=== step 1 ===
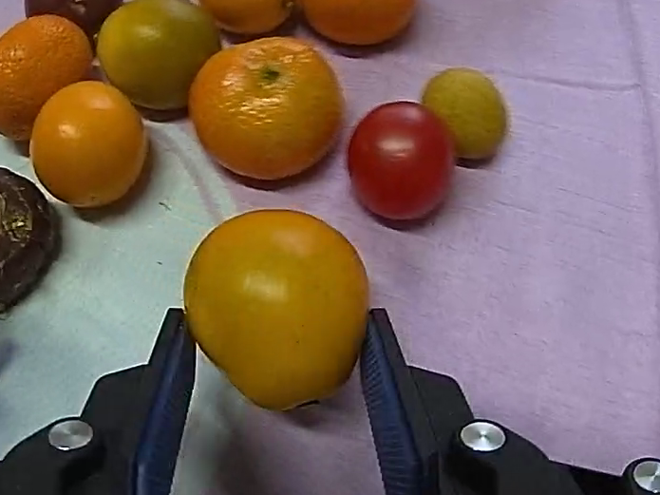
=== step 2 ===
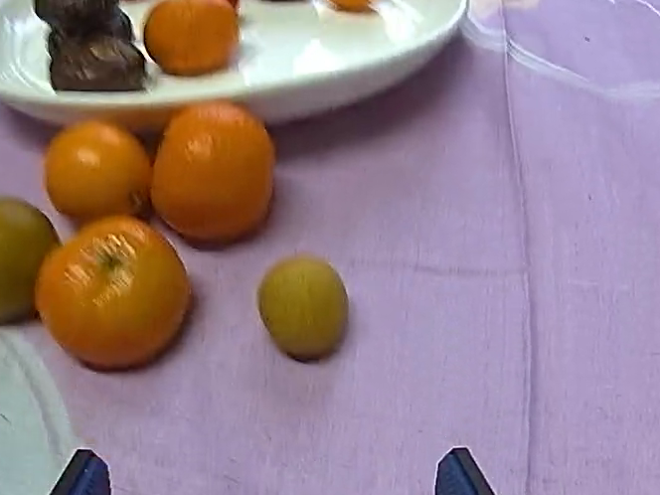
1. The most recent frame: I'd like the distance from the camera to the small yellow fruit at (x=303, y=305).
The depth is 6.4 inches.
